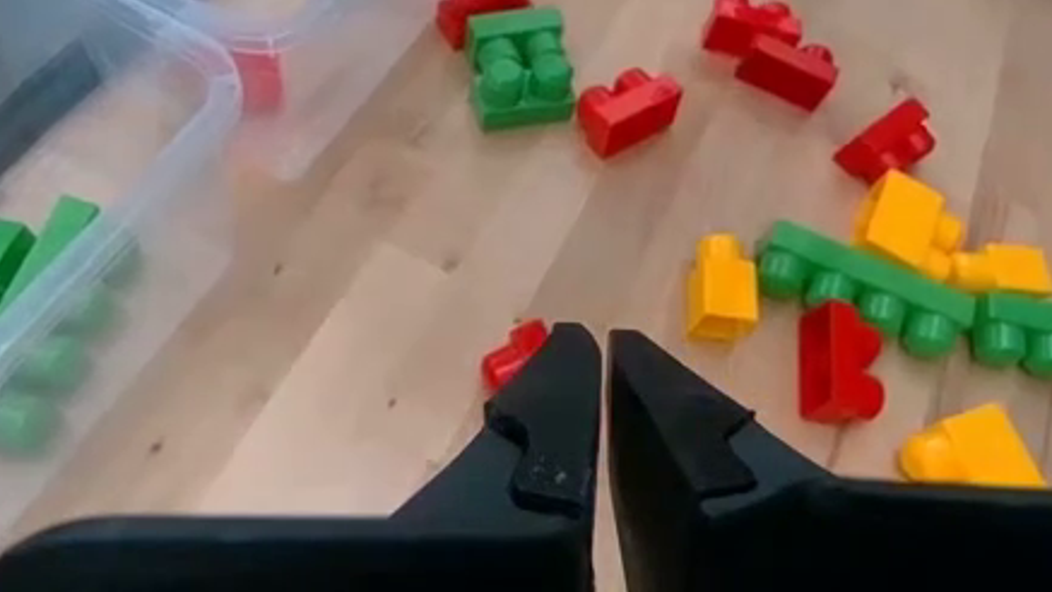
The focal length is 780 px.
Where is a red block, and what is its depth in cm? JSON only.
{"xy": [836, 338], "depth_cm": 43.0}
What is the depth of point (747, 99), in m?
0.548
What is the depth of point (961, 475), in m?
0.400
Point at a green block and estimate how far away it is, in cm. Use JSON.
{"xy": [918, 311], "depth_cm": 45.1}
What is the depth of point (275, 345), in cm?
41.9
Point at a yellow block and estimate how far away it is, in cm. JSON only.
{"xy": [966, 451], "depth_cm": 40.4}
